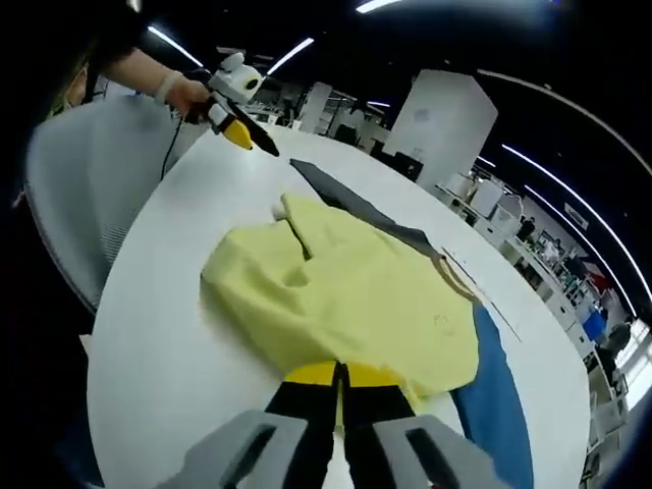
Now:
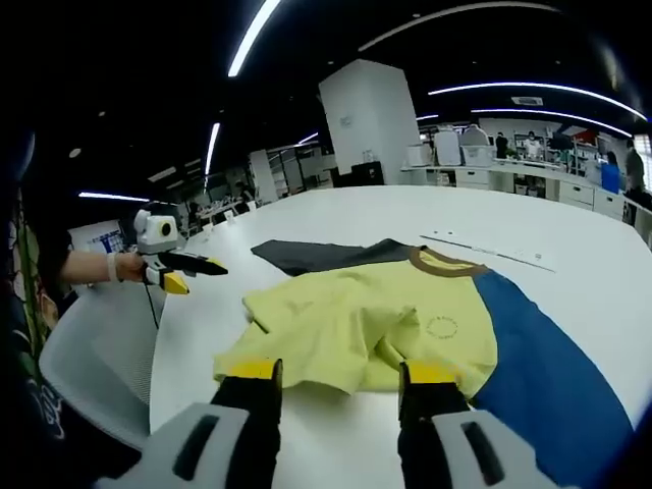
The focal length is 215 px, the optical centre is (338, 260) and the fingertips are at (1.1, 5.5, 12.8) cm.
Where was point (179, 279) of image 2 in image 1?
[247, 133]
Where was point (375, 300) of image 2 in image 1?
[398, 271]
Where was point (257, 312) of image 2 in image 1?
[294, 215]
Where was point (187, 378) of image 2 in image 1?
[183, 237]
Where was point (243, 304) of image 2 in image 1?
[281, 200]
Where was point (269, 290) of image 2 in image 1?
[309, 202]
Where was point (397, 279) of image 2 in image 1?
[419, 267]
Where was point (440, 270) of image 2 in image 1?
[452, 283]
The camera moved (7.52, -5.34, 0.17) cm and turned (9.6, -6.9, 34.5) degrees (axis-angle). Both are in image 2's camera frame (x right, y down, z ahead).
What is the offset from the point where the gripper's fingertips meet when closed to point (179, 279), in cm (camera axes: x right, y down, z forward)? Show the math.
Same point in image 1: (247, 133)
Lens distortion: too large to triangulate
Depth by eye ≈ 24.0 cm
Right of the camera ≈ -22.1 cm
Down from the camera ≈ 2.6 cm
From the fingertips = (right, down, depth) − fingertips = (-22.1, 2.6, 24.0) − (1.1, 5.5, 12.8) = (-23.2, -2.9, 11.2) cm
Between the fingers? no
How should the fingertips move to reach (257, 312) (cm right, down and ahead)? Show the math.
Same point in image 1: (294, 215)
Lens distortion: too large to triangulate
Depth by eye ≈ 27.7 cm
Right of the camera ≈ -11.2 cm
Down from the camera ≈ 7.1 cm
From the fingertips = (right, down, depth) − fingertips = (-11.2, 7.1, 27.7) − (1.1, 5.5, 12.8) = (-12.3, 1.6, 14.9) cm
Between the fingers? no
